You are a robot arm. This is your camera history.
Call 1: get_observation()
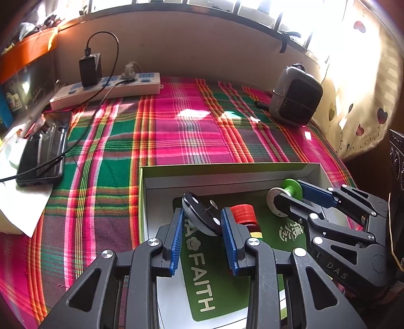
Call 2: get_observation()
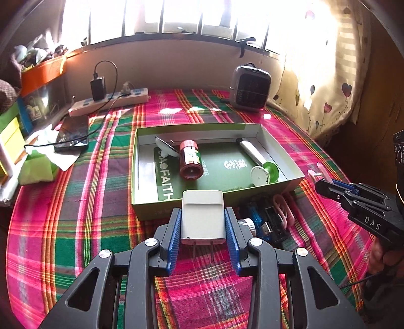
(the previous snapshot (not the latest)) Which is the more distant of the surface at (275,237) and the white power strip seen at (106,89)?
The white power strip seen at (106,89)
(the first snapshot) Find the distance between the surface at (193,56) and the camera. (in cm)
Roughly 34.3 centimetres
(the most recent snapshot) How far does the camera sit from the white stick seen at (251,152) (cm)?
Roughly 26.4 centimetres
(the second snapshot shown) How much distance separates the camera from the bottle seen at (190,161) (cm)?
Roughly 19.7 centimetres
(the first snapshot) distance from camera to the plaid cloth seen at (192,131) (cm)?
Roughly 21.7 centimetres
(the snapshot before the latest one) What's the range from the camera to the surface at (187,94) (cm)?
Roughly 29.6 centimetres
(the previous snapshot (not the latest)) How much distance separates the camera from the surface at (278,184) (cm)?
Roughly 18.6 centimetres
